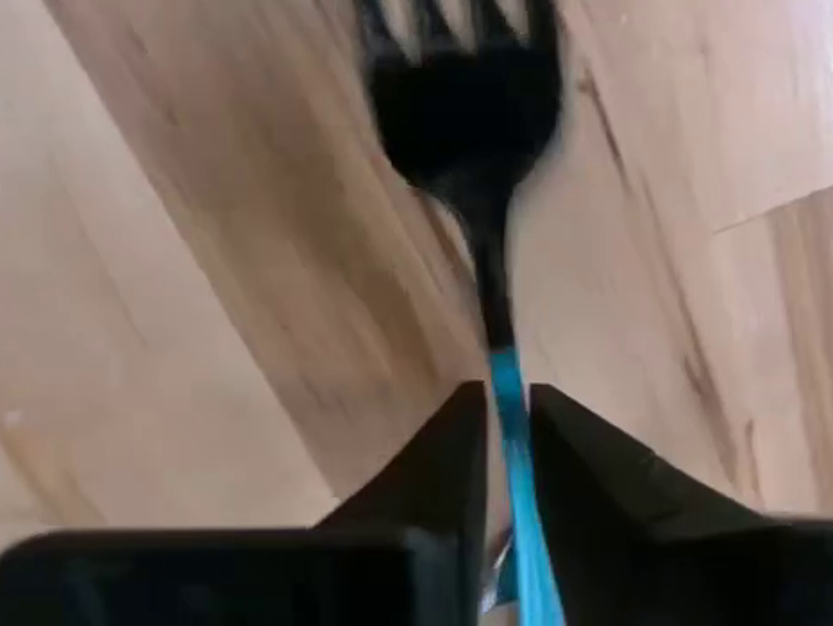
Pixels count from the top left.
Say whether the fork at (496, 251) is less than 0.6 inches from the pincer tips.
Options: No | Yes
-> No
